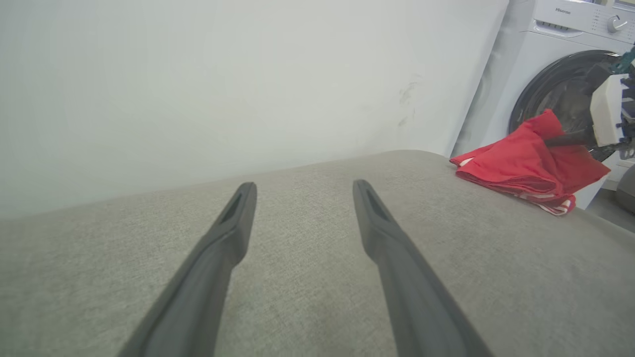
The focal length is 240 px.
In the depth comparison of pixel (359,33) and the pale wall at (223,74), the closer one is the pale wall at (223,74).
From the look of it, the white washing machine at (554,74) is 884 millimetres from the camera.
Seen from the camera, of pixel (255,56) and pixel (102,169) the further one is pixel (255,56).
The garment at (521,163) is at a depth of 361 millimetres.
Comparing pixel (114,243) and pixel (440,138), the more distant object is pixel (440,138).
Of pixel (519,111) and pixel (356,248), the one in front from the camera's view is pixel (356,248).
